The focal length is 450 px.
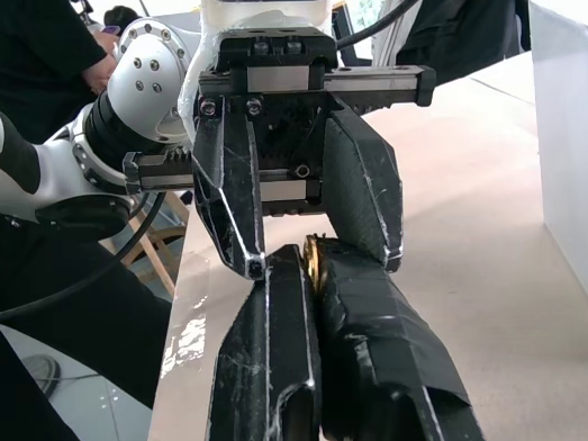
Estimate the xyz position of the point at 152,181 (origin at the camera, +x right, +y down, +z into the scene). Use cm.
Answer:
(-4.9, -1.3, 14.9)

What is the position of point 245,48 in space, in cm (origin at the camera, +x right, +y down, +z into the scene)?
(-1.4, -5.0, 12.8)

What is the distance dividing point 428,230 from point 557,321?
0.357 ft

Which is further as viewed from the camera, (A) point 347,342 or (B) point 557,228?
(B) point 557,228

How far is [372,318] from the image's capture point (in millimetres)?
64

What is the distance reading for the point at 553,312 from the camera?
234 millimetres

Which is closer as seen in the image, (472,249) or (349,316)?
(349,316)

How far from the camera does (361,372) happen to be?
0.191 ft

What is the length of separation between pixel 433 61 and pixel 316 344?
1007 millimetres

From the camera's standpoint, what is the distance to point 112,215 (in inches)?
12.17

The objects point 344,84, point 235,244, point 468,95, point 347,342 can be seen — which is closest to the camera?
point 347,342

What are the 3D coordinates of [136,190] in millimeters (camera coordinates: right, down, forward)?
(-55, -10, 152)

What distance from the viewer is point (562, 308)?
0.233 meters

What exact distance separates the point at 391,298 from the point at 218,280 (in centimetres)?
30.7

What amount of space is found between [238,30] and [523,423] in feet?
0.639

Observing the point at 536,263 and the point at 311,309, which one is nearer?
the point at 311,309

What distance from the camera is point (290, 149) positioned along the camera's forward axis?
14.3 centimetres

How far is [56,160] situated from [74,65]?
75.2 cm

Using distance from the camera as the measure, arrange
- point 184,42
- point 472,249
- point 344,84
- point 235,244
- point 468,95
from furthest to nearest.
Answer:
point 468,95 > point 472,249 > point 184,42 > point 344,84 > point 235,244

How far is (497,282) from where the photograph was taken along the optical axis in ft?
0.857

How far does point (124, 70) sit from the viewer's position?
0.243 m

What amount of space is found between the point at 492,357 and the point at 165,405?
0.630 ft

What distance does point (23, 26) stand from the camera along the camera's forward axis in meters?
0.853
